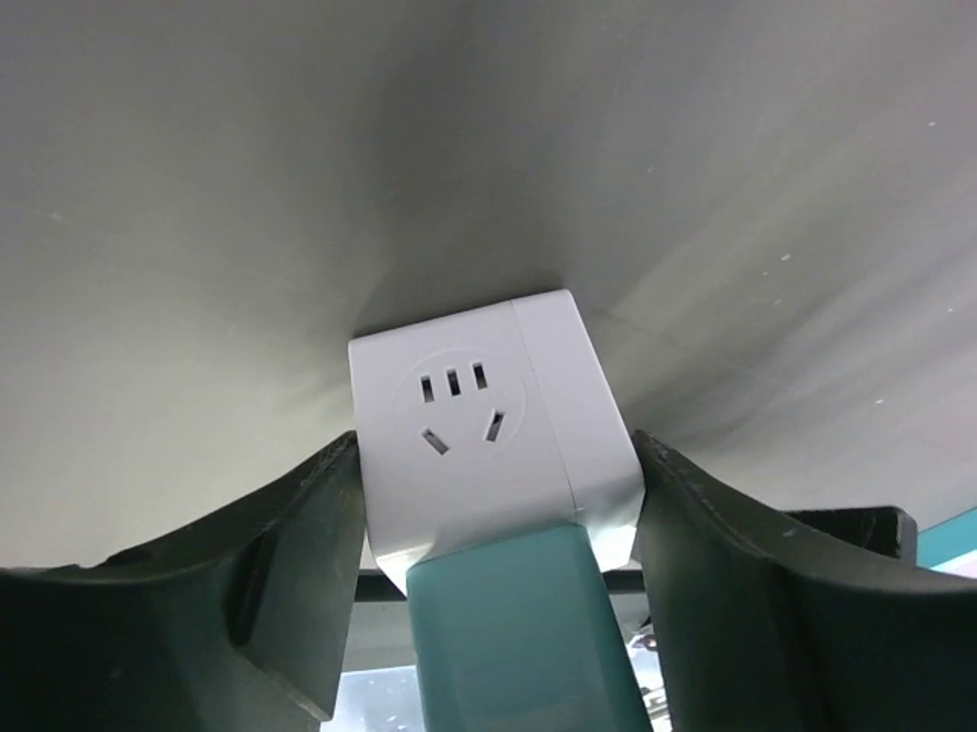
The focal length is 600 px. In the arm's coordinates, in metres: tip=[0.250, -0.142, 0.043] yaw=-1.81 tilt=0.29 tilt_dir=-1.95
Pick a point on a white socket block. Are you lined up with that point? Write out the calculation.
White socket block: pixel (493, 433)
Where the gripper would land: (468, 346)
Gap right in the picture ≈ -0.003 m
Gap up in the picture ≈ 0.021 m (measured parallel to the ground, though from here the point appears below the landing spot)
Picture right, in the arm's axes = (cos(yaw), sin(yaw)) = (cos(-1.81), sin(-1.81)) = (-0.237, -0.972)
Picture up, in the arm's axes = (-sin(yaw), cos(yaw)) = (0.972, -0.237)
Move = gap right * picture right + gap up * picture up = -0.003 * (-0.237, -0.972) + 0.021 * (0.972, -0.237) = (0.021, -0.002) m
Goal = tip + move = (0.250, -0.142) + (0.021, -0.002) = (0.271, -0.144) m
Length of the move = sqrt(0.021^2 + (-0.002)^2) = 0.021 m
Lined up (within 0.02 m)? 0.021 >= 0.02, so no
